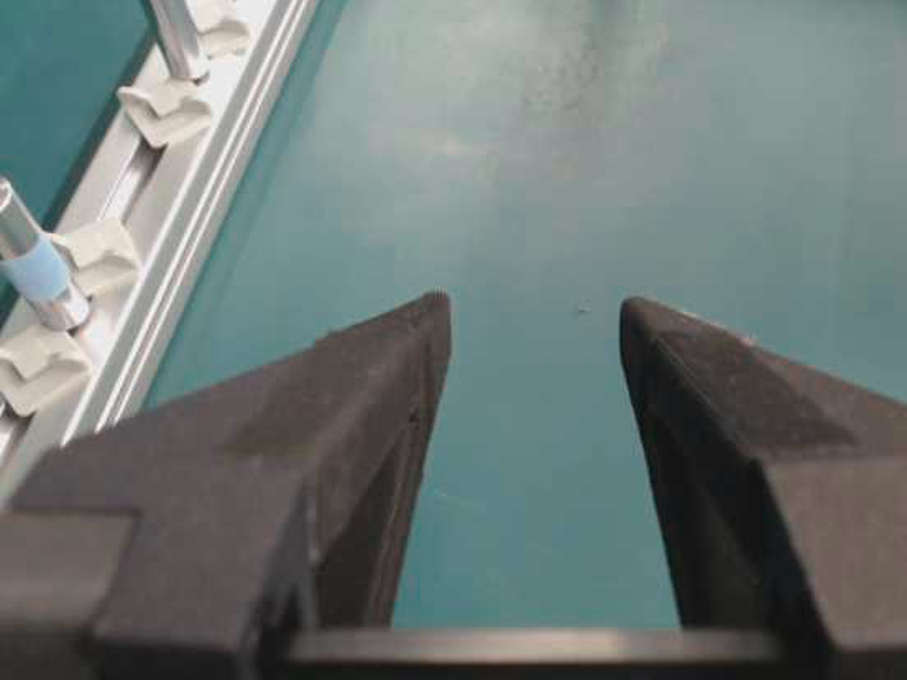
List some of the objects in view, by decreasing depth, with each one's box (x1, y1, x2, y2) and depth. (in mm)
- white plastic holder: [0, 218, 141, 417], 254 mm
- silver metal rod: [0, 177, 90, 330], 237 mm

